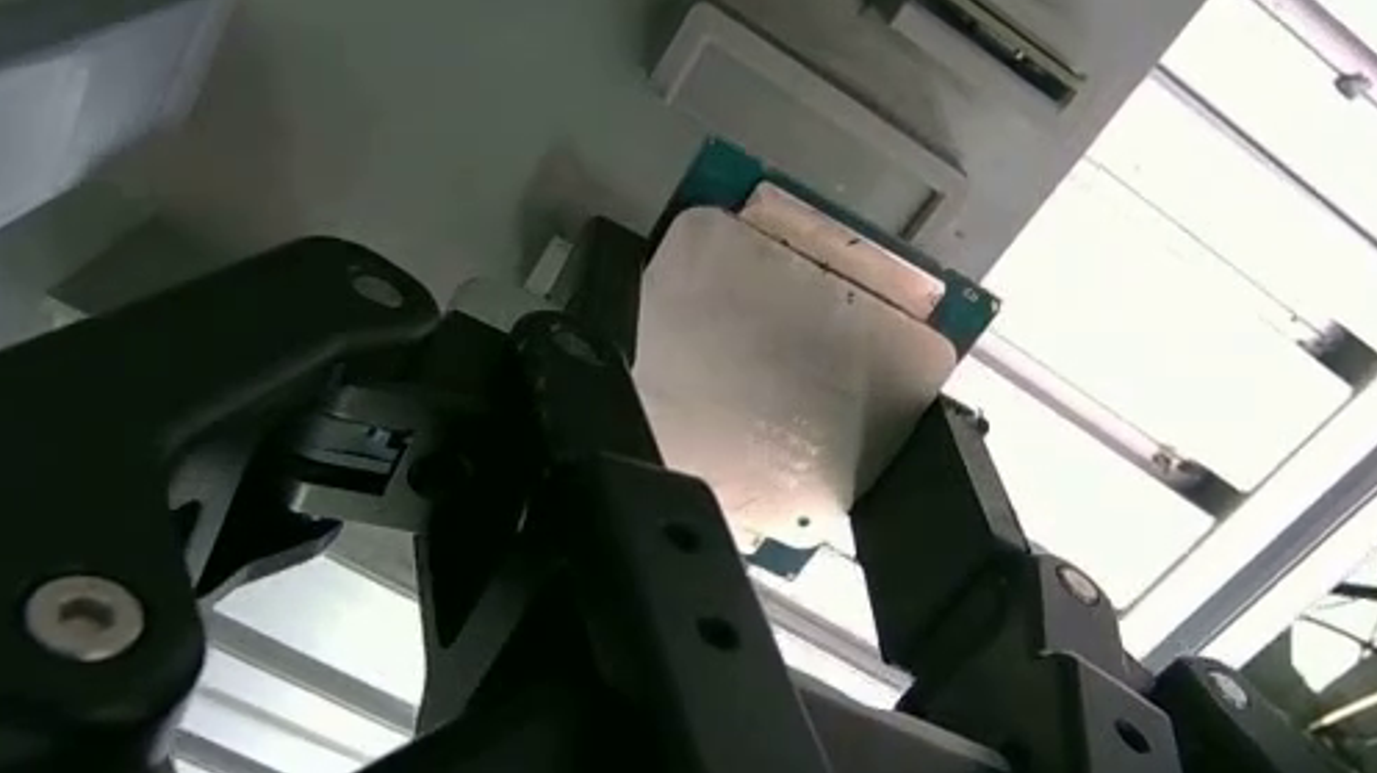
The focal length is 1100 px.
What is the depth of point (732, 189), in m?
0.138
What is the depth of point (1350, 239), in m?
0.216
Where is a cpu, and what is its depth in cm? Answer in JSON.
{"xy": [799, 380], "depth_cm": 14.7}
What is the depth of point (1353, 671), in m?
1.311
